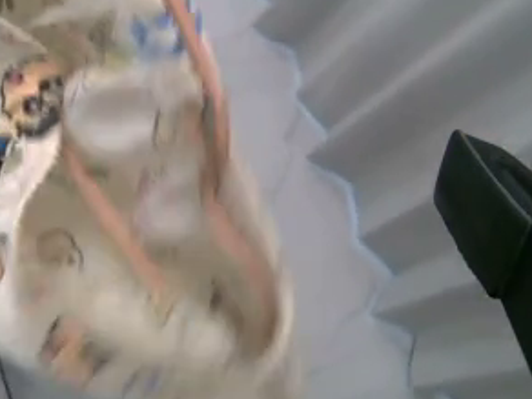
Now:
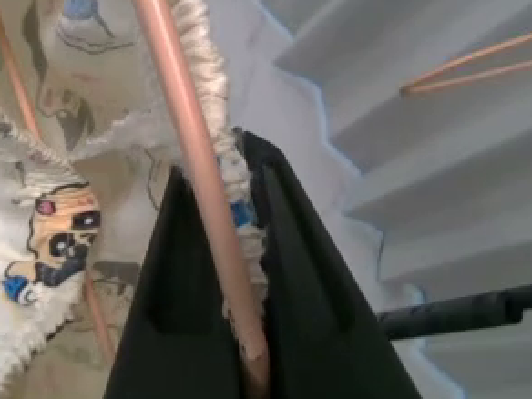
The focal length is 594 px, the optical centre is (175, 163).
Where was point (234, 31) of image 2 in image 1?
[271, 124]
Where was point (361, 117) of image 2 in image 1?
[394, 217]
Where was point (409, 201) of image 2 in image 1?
[441, 307]
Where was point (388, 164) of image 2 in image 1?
[421, 267]
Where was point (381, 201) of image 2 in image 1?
[413, 304]
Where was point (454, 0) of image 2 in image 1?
[492, 112]
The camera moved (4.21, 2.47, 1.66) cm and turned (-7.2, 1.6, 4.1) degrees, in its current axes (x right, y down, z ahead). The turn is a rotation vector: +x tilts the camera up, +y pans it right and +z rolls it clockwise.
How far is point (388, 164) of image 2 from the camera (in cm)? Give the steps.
Match in image 1: (421, 267)
Lens distortion: small
Corrected for the turn = (421, 267) rotated by (7.2, -1.6, -4.1) degrees = (403, 174)
Shift in x = 403 - 388 = 15 px
Pixels from centre = 403 - 175 = 228 px
Depth = (focal length × move right - pixels from centre × move ahead) / shift = (594 × 4.21 - 228 × 1.66) / 15 = (2500.74 - 378.48) / 15 = 2122.26 / 15 = 141.5 cm
